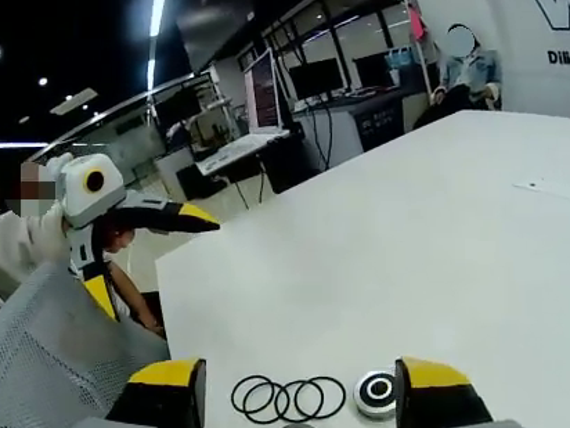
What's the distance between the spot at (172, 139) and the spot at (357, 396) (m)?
The 3D distance between the spot at (172, 139) and the spot at (357, 396) comes to 4.05m.
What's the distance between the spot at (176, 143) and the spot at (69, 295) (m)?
The 3D distance between the spot at (176, 143) and the spot at (69, 295) comes to 3.84m.
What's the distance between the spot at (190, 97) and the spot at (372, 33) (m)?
The 3D distance between the spot at (190, 97) and the spot at (372, 33) comes to 2.58m.
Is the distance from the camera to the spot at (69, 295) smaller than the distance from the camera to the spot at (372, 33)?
Yes
